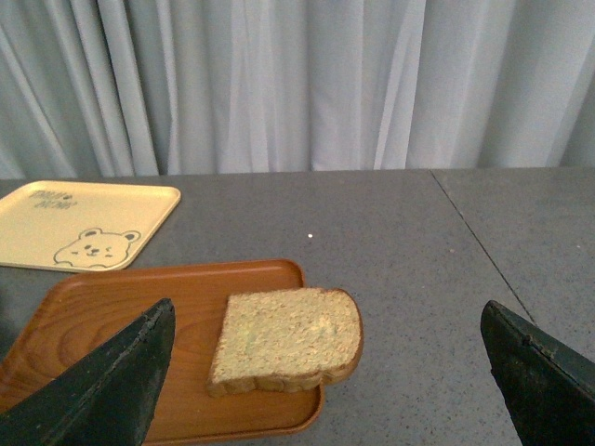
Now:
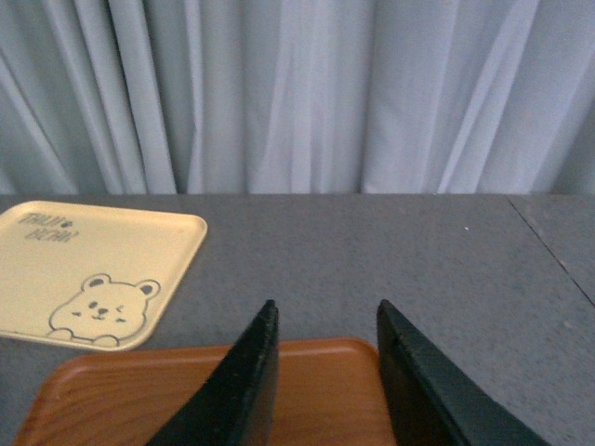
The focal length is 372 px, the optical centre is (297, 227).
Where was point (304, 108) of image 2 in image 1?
[256, 99]
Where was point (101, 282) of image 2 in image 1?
[94, 233]
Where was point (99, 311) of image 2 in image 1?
[92, 250]
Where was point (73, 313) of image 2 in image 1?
[72, 252]
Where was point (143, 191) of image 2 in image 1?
[131, 174]
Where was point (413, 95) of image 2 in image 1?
[340, 86]
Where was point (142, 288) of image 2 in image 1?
[126, 236]
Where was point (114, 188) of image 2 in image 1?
[108, 172]
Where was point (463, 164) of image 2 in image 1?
[390, 143]
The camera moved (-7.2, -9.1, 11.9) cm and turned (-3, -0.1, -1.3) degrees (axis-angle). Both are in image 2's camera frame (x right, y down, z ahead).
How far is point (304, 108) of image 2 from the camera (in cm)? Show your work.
Match in image 1: (256, 99)
Lens distortion: small
Without the rotation = (256, 99) rotated by (3, 0.1, 1.3) degrees = (259, 76)
Parallax in x = 259 - 304 = -45 px
Pixels from centre = 259 - 297 = -38 px
Depth = (focal length * move right - pixels from centre * move ahead) / parallax = (372 * (-7.2) - (-38) * 11.9) / (-45) = (-2678.4 - (-452.2)) / (-45) = -2226.2 / (-45) = 49.5 cm
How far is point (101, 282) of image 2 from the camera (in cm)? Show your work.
Match in image 1: (94, 233)
Lens distortion: small
Without the rotation = (94, 233) rotated by (3, 0.1, 1.3) degrees = (95, 209)
Parallax in y = 209 - 282 = -73 px
Pixels from centre = 209 - 227 = -18 px
Depth = (focal length * move down - pixels from centre * move ahead) / parallax = (372 * (-9.1) - (-18) * 11.9) / (-73) = (-3385.2 - (-214.2)) / (-73) = -3171 / (-73) = 43.4 cm
